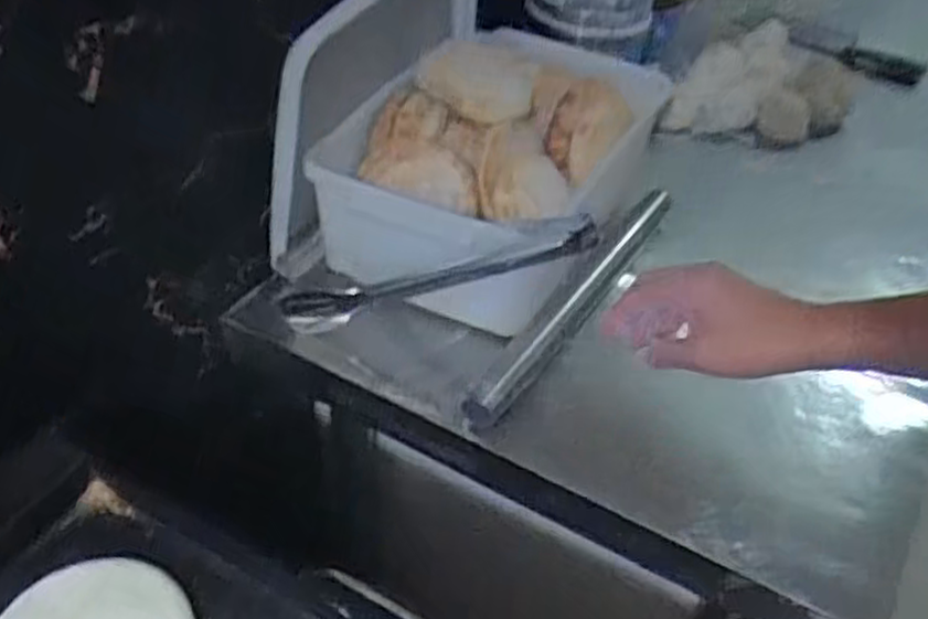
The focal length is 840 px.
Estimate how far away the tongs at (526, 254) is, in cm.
73.0
